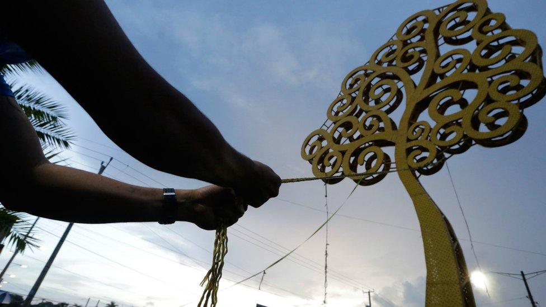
The camera sees the wristwatch at a depth of 57.0 cm.
The camera sees the spot at x=57, y=64 at a depth of 29.2 cm.
The camera sees the spot at x=90, y=20 at a depth of 30.4 cm.
